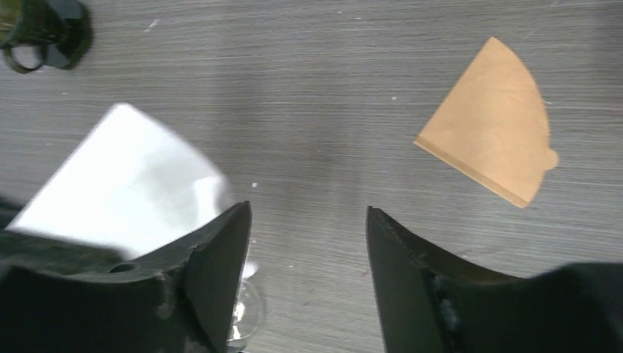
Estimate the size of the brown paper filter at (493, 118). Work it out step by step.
Physical size ≈ 11.2 cm
Edge pixels: (453, 89), (556, 164)
Apparent size = √((556 - 453)² + (164 - 89)²) = 127 px
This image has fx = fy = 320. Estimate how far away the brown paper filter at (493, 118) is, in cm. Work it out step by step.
Distance from the camera = focal length · physical size / apparent size = 320 · 11.2 / 127 = 28.2 cm
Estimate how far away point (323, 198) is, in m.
0.333
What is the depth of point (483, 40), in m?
0.294
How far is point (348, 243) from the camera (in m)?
0.327
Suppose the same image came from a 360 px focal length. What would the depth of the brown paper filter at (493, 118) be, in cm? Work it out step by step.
Distance from the camera = focal length · physical size / apparent size = 360 · 11.2 / 127 = 31.7 cm
